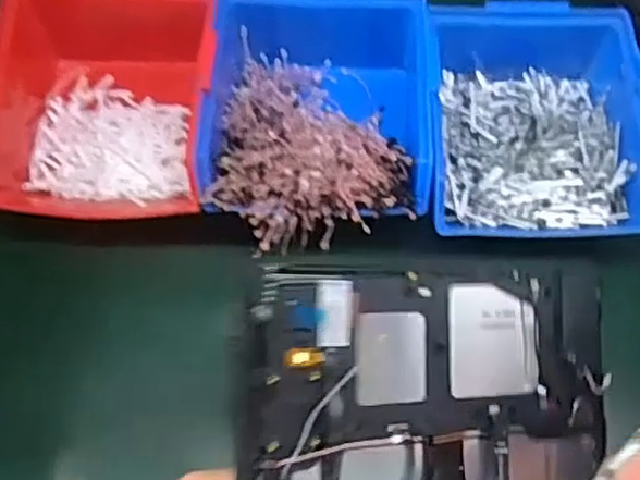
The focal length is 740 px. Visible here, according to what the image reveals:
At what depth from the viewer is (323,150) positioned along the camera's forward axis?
411 millimetres

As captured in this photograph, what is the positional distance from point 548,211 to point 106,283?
0.913 ft

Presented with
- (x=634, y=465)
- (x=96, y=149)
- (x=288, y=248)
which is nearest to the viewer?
(x=634, y=465)

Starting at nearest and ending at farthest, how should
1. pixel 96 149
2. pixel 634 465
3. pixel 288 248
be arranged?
pixel 634 465 < pixel 288 248 < pixel 96 149

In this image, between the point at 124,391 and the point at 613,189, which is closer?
the point at 613,189

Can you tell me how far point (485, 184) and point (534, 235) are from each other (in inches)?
1.71

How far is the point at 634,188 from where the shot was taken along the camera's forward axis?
1.308 feet

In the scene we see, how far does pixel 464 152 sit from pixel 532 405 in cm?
19.2

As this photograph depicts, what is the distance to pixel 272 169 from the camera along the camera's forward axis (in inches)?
15.77

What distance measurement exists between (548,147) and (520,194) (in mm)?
34

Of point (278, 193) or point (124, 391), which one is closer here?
point (278, 193)

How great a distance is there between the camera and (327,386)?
24.4cm

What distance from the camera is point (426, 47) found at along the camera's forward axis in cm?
40.7

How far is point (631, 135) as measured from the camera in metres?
0.406

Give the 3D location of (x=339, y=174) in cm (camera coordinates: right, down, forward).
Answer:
(1.1, -3.6, 40.3)

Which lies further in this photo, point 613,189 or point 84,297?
point 84,297

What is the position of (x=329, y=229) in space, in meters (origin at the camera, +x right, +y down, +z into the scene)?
(0.005, -0.006, 0.386)

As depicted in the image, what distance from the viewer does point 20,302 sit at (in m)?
0.465

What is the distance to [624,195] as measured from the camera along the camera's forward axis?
15.92 inches

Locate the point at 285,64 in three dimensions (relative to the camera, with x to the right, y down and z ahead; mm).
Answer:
(-21, -108, 460)

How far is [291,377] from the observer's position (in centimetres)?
24.0

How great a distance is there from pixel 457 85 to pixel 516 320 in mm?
222

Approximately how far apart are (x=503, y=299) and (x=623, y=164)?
0.585ft
